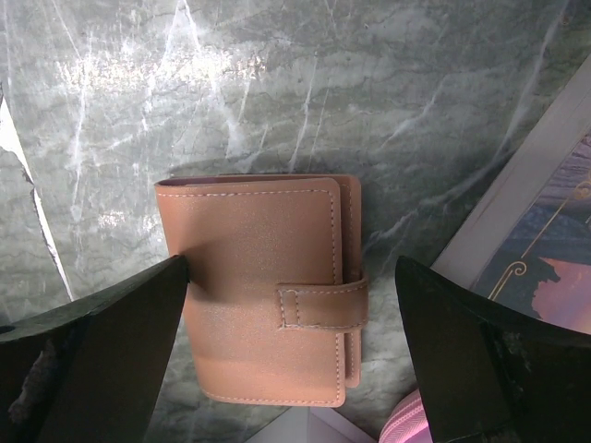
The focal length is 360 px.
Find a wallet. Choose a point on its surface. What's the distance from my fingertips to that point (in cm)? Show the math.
Where the fingertips would meet: pixel (290, 264), depth ≈ 14.9 cm
Wallet: pixel (263, 285), depth ≈ 13.9 cm
Forward = object depth − fingertip depth = 13.9 − 14.9 = -1.0 cm
Right of the fingertips ≈ -1.0 cm
Down from the fingertips ≈ 0.7 cm
Total distance = √(forward² + right² + down²) = √((-1.0)² + (-1.0)² + 0.7²) = 1.6 cm
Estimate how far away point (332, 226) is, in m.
0.13
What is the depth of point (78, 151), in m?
0.15
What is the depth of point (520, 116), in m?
0.14
